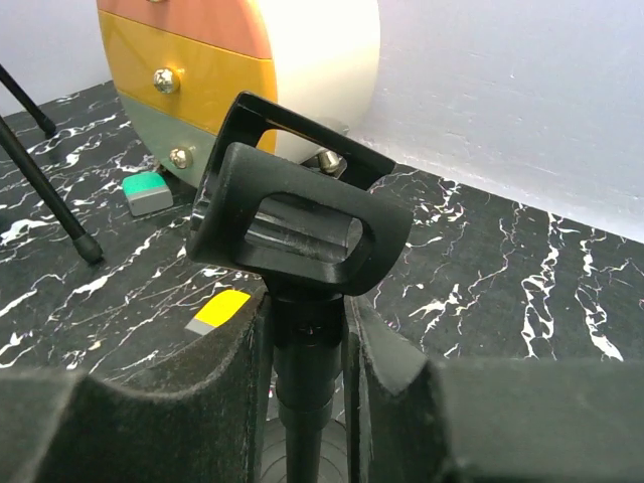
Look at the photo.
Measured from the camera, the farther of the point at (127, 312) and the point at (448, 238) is the point at (448, 238).
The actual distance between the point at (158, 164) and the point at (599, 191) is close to 50.7 centimeters.
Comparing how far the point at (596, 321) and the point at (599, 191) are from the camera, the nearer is the point at (596, 321).
